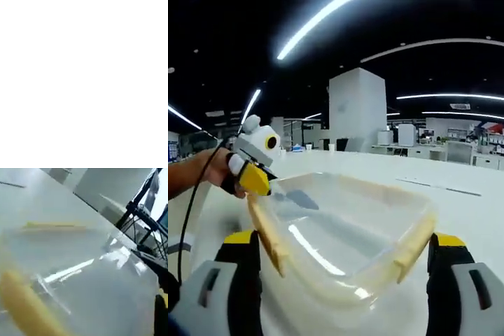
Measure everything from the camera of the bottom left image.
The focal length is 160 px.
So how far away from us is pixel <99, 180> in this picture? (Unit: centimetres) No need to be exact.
roughly 477 cm
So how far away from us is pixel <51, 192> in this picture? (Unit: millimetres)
roughly 606 mm
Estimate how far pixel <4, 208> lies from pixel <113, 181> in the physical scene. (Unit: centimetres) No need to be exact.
roughly 500 cm
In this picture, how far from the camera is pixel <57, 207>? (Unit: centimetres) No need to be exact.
roughly 48 cm
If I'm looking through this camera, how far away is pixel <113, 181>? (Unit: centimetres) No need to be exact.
roughly 464 cm
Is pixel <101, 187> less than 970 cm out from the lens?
yes
